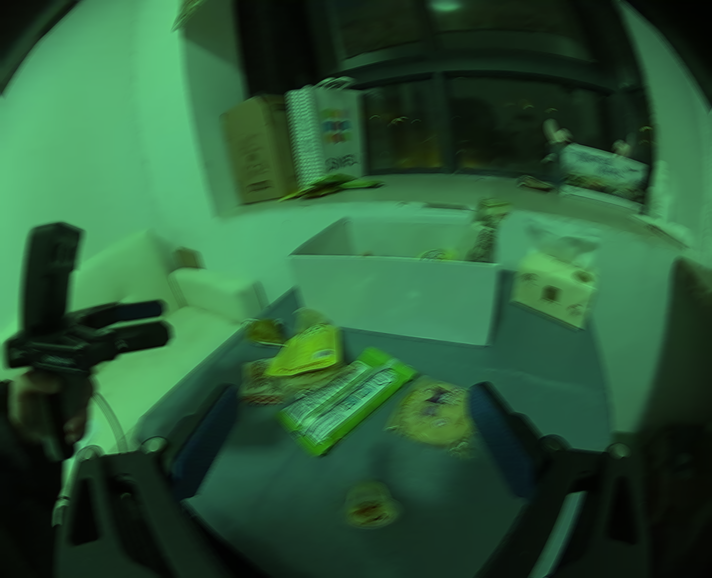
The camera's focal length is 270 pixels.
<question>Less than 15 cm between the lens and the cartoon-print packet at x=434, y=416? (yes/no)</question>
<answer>no</answer>
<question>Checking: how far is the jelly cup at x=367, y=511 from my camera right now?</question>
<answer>roughly 16.4 cm</answer>
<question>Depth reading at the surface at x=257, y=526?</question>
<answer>roughly 17.5 cm</answer>
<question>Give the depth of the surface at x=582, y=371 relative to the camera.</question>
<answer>roughly 24.7 cm</answer>
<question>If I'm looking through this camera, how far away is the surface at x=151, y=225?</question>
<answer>roughly 107.0 cm</answer>
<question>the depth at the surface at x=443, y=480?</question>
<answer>roughly 19.6 cm</answer>
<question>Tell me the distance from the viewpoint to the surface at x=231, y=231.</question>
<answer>roughly 86.8 cm</answer>
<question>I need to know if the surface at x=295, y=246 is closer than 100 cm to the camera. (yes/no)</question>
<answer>yes</answer>
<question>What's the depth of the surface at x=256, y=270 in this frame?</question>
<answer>roughly 90.7 cm</answer>
